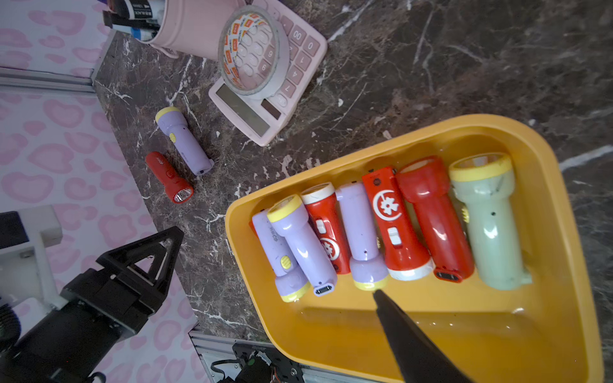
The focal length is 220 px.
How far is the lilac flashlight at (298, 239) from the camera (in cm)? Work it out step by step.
Actual size ≈ 12.5 cm
Edges: (280, 200), (325, 293)
Size in the image = √((325 − 280)² + (293 − 200)²) = 103 px
Depth = focal length × actual size / size in the image = 220 × 12.5 / 103 = 26.7 cm
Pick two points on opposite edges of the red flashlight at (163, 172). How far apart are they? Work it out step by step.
Actual size ≈ 12.4 cm
Edges: (147, 155), (187, 199)
Size in the image = √((187 − 147)² + (199 − 155)²) = 59 px
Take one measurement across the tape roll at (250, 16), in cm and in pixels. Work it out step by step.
Actual size ≈ 9.5 cm
Edges: (218, 48), (289, 56)
Size in the image = √((289 − 218)² + (56 − 48)²) = 71 px
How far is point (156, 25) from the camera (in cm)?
24.6
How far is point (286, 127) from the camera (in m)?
0.318
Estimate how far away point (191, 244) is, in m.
0.487
